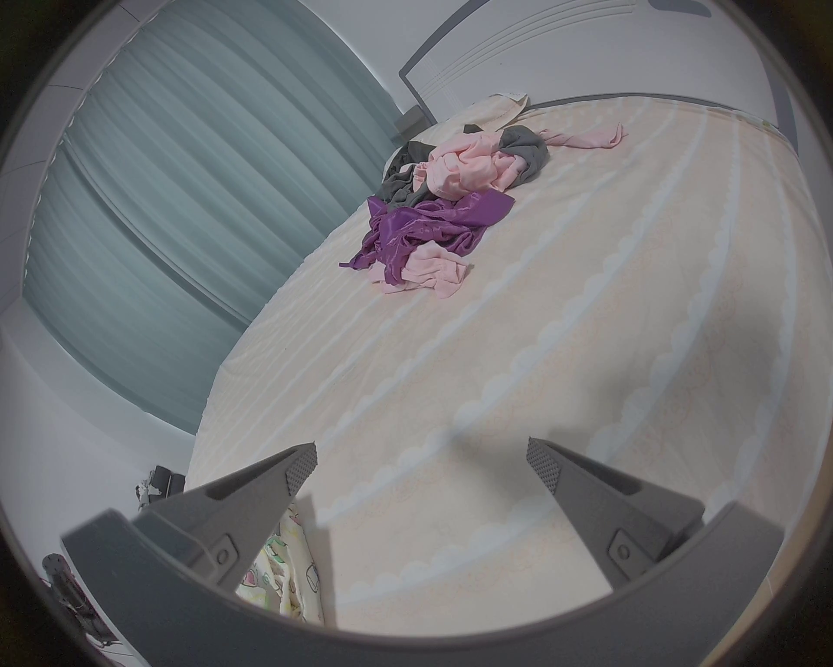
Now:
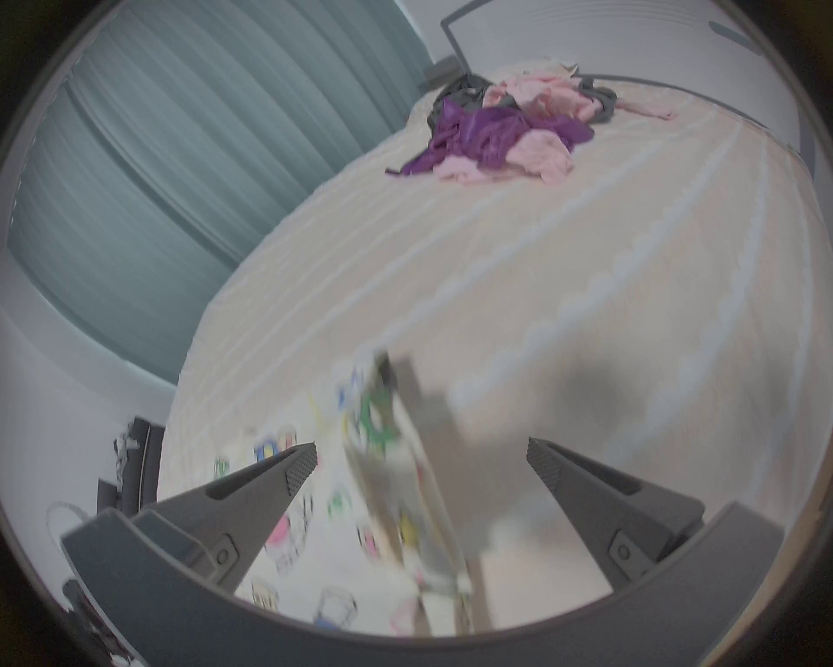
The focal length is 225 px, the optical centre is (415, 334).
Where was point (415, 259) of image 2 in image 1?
[334, 383]
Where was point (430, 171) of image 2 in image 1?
[367, 270]
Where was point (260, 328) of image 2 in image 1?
[250, 413]
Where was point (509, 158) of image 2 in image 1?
[404, 277]
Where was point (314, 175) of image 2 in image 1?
[306, 239]
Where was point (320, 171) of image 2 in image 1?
[311, 235]
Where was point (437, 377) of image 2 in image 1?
[327, 491]
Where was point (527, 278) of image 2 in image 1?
[387, 423]
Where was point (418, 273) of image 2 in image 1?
[332, 399]
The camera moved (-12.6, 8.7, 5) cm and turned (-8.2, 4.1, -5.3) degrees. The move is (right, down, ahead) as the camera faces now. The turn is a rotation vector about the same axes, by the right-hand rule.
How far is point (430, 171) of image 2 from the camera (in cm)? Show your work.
Match in image 1: (367, 270)
Lens distortion: too large to triangulate
Depth by eye ≈ 33.6 cm
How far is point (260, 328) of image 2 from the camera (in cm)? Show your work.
Match in image 1: (250, 413)
Lens distortion: too large to triangulate
Depth by eye ≈ 34.2 cm
